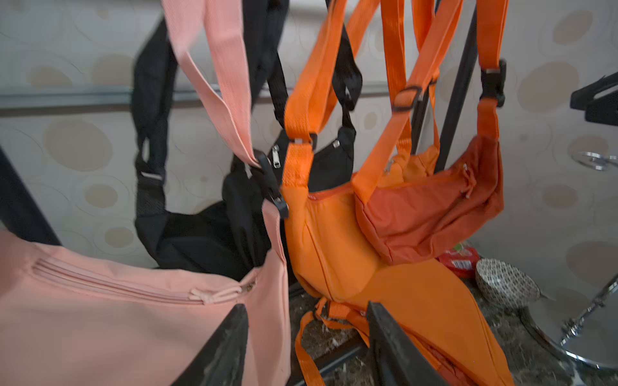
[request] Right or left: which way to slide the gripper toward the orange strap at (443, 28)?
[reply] right
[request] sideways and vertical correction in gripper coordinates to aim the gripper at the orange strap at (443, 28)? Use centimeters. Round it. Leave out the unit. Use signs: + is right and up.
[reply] 17, 14
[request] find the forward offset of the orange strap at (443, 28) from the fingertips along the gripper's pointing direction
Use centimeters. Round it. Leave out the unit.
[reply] 26
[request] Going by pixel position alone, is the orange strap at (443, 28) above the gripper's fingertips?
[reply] yes
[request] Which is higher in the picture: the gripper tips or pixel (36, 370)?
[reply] the gripper tips
